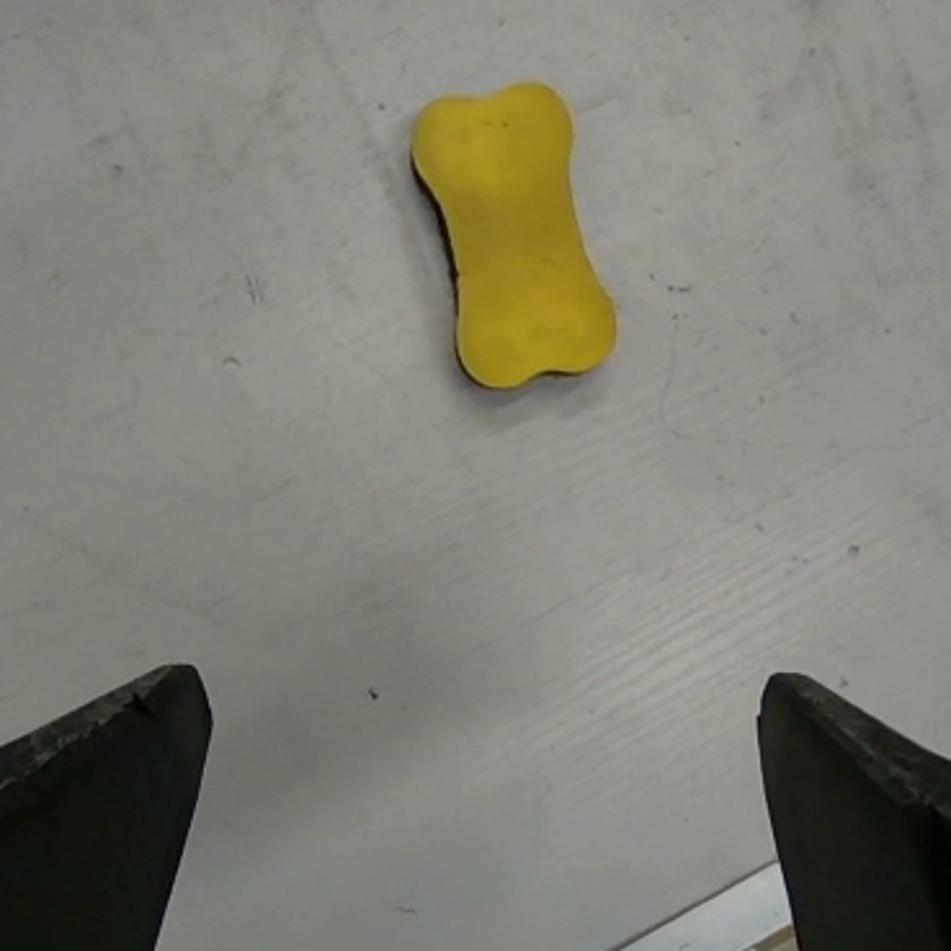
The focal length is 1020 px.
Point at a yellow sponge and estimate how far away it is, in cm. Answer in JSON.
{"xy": [514, 235], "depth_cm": 25.0}
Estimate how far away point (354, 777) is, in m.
0.27
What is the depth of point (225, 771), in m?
0.27
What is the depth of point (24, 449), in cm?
25.7
